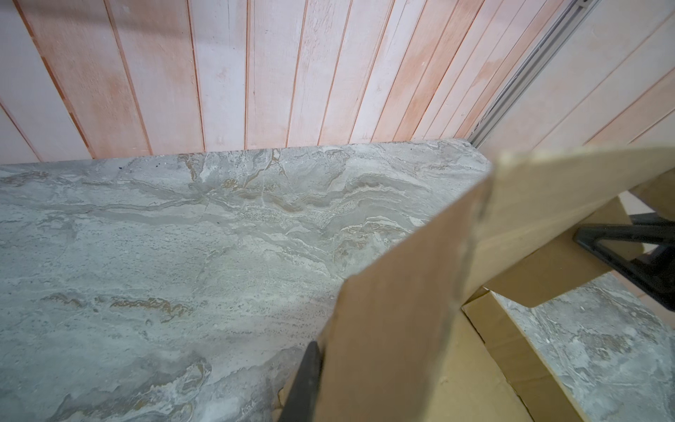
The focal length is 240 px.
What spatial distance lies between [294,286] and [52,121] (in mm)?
338

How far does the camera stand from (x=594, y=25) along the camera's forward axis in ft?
1.708

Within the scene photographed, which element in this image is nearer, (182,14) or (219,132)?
(182,14)

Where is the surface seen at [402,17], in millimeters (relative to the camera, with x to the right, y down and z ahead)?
(118, -308, 389)

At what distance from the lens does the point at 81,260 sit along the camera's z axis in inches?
9.54

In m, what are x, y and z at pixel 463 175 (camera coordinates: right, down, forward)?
(0.332, -0.098, 0.590)

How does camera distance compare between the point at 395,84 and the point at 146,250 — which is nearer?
the point at 146,250

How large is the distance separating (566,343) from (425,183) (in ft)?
1.086

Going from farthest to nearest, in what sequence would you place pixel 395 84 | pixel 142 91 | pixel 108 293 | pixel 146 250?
pixel 395 84 → pixel 142 91 → pixel 146 250 → pixel 108 293

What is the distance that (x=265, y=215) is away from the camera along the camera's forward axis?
0.341m

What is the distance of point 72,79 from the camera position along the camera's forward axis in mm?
262

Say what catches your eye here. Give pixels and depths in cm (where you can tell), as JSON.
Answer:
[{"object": "pink plank wall", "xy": [255, 73], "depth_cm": 34.4}, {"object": "grey marbled table", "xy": [165, 255], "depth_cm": 26.9}, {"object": "paper box", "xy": [419, 293]}]

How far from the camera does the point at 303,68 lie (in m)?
0.372

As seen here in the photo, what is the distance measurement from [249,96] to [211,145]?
3.88 inches

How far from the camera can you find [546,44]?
57.5cm

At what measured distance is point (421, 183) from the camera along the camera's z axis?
20.09 inches

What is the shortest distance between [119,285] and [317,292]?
8.11 inches

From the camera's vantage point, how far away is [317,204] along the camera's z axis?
1.258 ft
